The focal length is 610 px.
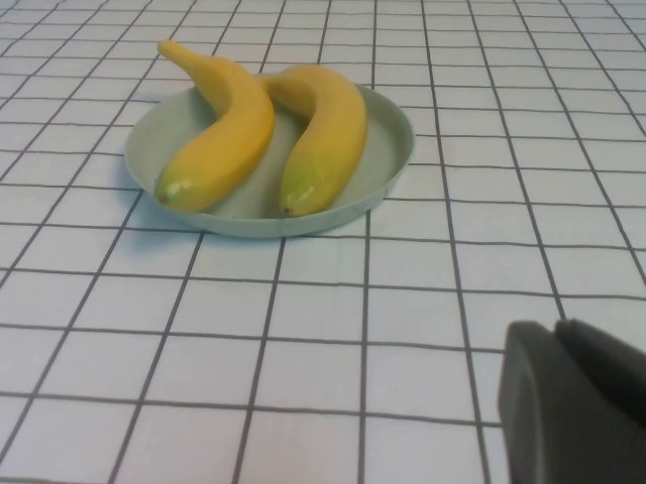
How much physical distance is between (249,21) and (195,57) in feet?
0.75

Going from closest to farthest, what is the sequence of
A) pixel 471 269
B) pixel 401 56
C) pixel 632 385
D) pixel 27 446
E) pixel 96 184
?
pixel 632 385, pixel 27 446, pixel 471 269, pixel 96 184, pixel 401 56

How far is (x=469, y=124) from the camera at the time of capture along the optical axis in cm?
48.7

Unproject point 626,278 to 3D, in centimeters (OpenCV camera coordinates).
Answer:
(17.0, 1.3, 34.4)

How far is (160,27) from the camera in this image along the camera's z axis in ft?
2.18

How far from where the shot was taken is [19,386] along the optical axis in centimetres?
29.1

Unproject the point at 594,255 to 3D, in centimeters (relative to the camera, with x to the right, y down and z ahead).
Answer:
(15.9, 0.0, 36.0)

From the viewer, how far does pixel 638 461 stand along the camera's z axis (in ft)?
0.23

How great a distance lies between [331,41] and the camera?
628 millimetres

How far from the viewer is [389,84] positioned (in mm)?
547

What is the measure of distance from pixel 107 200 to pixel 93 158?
0.194ft

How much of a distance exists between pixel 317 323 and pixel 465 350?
7.6cm

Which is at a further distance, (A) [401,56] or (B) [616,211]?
(A) [401,56]

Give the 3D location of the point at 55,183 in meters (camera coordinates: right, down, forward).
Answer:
(-0.185, -0.050, 0.429)

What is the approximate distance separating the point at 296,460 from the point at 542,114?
0.36 meters

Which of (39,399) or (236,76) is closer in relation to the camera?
(39,399)

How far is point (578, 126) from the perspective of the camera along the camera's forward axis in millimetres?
482

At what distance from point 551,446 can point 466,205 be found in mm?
339

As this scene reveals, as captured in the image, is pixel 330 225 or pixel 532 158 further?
pixel 532 158

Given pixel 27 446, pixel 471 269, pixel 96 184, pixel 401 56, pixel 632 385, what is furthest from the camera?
pixel 401 56

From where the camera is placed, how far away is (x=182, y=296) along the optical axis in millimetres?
337

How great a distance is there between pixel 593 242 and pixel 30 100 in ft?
1.52

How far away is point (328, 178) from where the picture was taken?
358 millimetres
